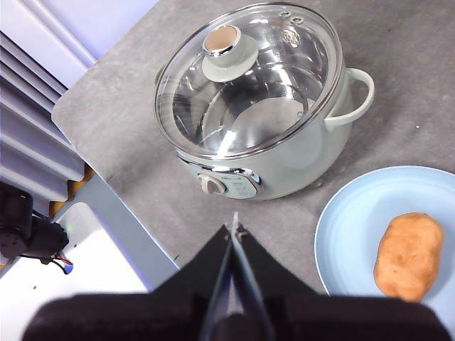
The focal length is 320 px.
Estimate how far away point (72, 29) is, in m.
1.240
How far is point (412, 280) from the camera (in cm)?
30.4
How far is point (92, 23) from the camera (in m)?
1.269
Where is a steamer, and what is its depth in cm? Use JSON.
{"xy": [284, 153], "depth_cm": 35.0}
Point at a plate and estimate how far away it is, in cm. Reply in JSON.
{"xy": [348, 220], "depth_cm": 39.3}
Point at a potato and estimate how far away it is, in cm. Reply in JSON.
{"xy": [409, 256], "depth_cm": 31.0}
